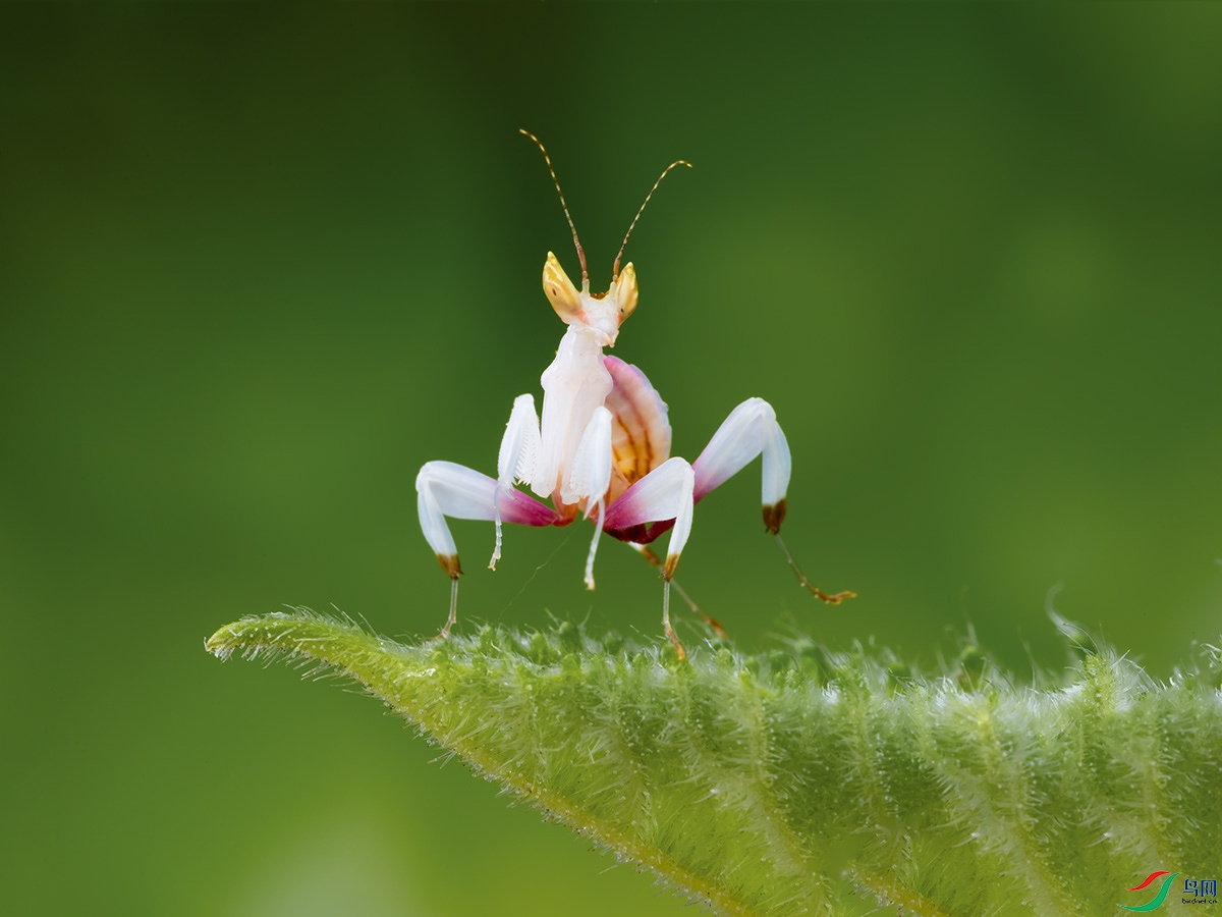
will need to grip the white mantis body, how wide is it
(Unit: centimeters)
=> Roughly 1.4cm.
